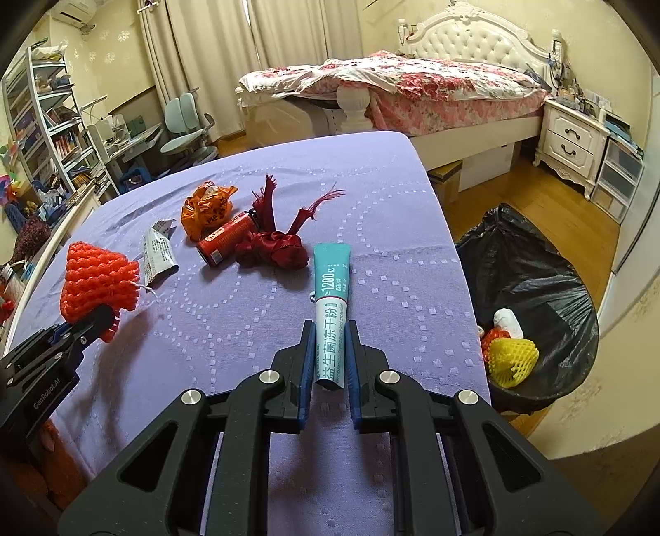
### What's the camera's distance to the point at (199, 296)?
A: 36.3cm B: 8.4cm C: 4.0cm D: 17.4cm
D: 17.4cm

### What's the camera's distance to the point at (117, 288)?
A: 13.4cm B: 7.0cm C: 3.6cm D: 25.8cm
A: 13.4cm

### What's the camera's distance to the point at (344, 335)?
A: 11.2cm B: 6.8cm
A: 11.2cm

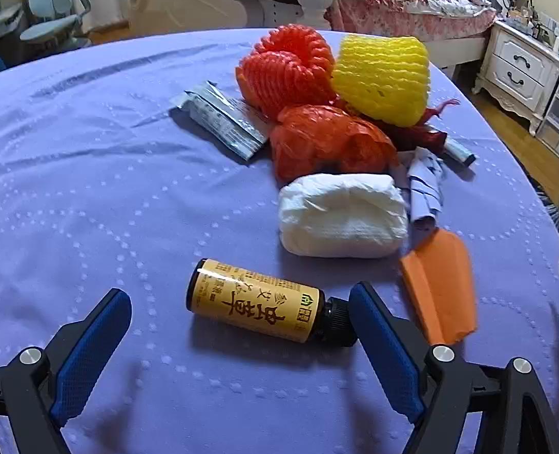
### What's the camera's distance to the point at (493, 168)?
A: 12.1cm B: 20.6cm
B: 20.6cm

### What's the camera's distance to the point at (136, 322)?
A: 19.2cm B: 29.4cm C: 8.2cm D: 12.5cm
D: 12.5cm

### What's the camera's distance to the point at (5, 243)?
A: 20.3cm B: 29.8cm C: 43.9cm D: 13.8cm
D: 13.8cm

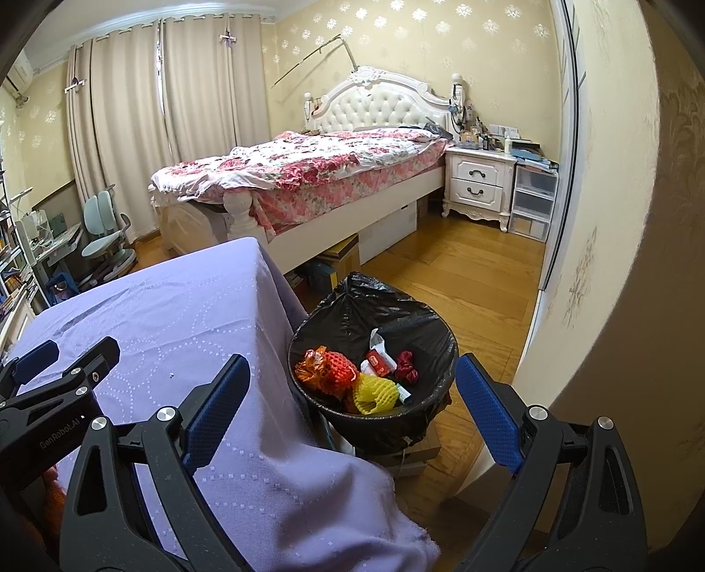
### What's the camera's distance to the point at (424, 266)?
A: 87.4cm B: 144.1cm
B: 144.1cm

### What's the camera's distance to the point at (380, 60)?
A: 192.8cm B: 816.6cm C: 396.8cm
A: 192.8cm

### What's the camera's distance to the point at (541, 397)?
A: 25.5cm B: 12.3cm C: 52.7cm
A: 25.5cm

